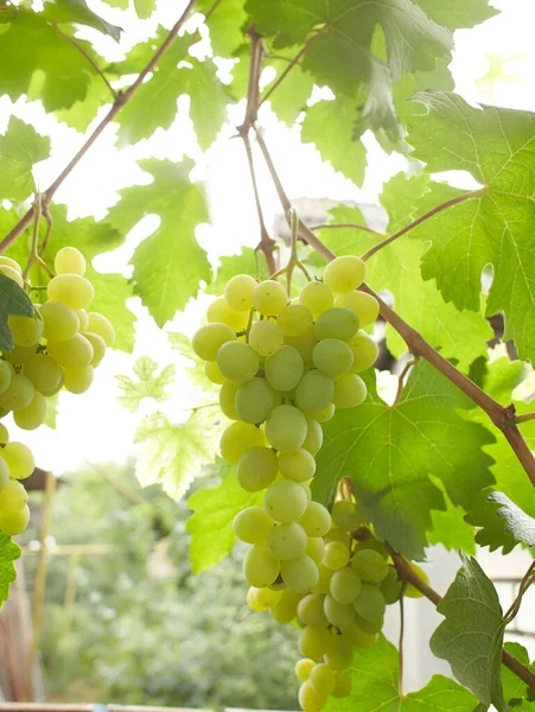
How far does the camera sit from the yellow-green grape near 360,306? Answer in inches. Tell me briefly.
Around 19.9 inches.

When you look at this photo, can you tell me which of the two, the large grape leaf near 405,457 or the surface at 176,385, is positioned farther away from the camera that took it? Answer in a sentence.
The surface at 176,385 is farther.

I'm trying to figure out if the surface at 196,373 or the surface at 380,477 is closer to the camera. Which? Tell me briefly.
The surface at 380,477, by the look of it.

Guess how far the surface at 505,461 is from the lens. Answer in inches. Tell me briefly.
Depth: 24.1 inches.

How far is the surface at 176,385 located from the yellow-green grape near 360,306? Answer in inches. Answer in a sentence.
That's roughly 8.5 inches.

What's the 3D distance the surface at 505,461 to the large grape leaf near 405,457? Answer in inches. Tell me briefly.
Roughly 2.7 inches in a straight line.

